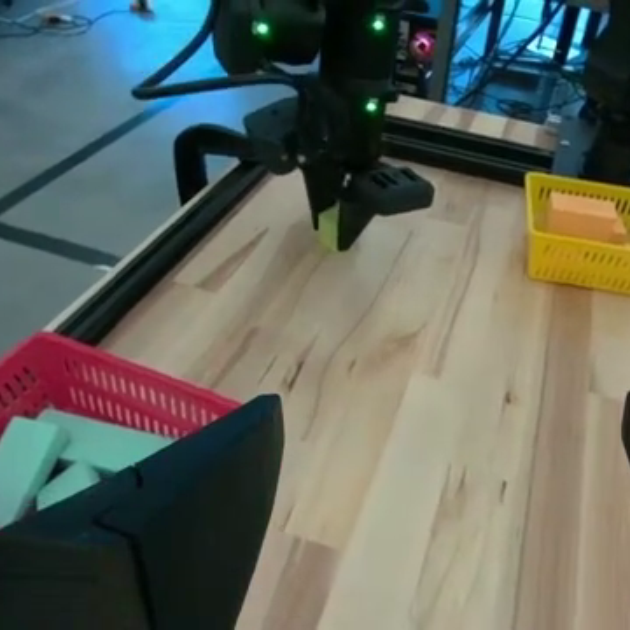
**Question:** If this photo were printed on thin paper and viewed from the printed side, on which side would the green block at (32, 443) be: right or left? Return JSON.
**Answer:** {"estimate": "left"}

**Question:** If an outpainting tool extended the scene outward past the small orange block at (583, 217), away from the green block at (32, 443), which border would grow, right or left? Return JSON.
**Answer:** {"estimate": "right"}

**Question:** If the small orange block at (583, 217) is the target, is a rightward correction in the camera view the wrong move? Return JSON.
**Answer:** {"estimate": "no"}

